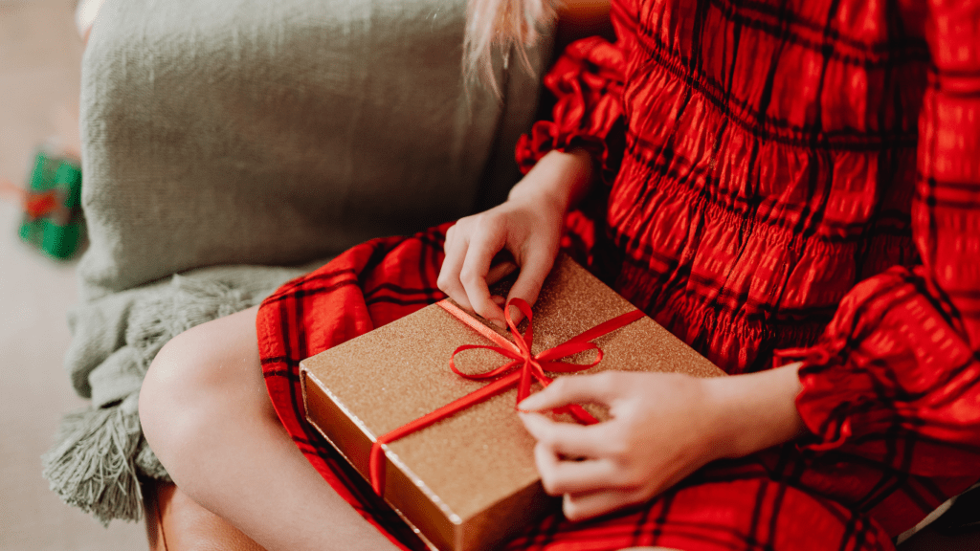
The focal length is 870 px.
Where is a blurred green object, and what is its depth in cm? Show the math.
Position in the image: (54, 206)
Endpoints: (54, 154), (55, 258)
Size in the image = sqrt((55 - 54)^2 + (258 - 154)^2) = 104 px
Real size: about 12.4 cm
Distance from the camera = focal length * real size / size in the image = 870 * 12.4 / 104 = 103.7 cm
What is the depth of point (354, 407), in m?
0.466
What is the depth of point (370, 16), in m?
0.656
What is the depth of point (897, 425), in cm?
46.0
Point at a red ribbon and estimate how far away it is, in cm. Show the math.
Position in the image: (505, 372)
Endpoints: (370, 449), (637, 310)
Size in the image = sqrt((637 - 370)^2 + (449 - 310)^2) = 301 px
Real size: about 16.9 cm
Distance from the camera = focal length * real size / size in the image = 870 * 16.9 / 301 = 48.8 cm
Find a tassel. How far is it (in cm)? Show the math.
Position in the image: (98, 462)
Endpoints: (99, 407), (99, 520)
Size in the image = 520 - 407 = 113 px
Real size: about 8.1 cm
Distance from the camera = focal length * real size / size in the image = 870 * 8.1 / 113 = 62.4 cm
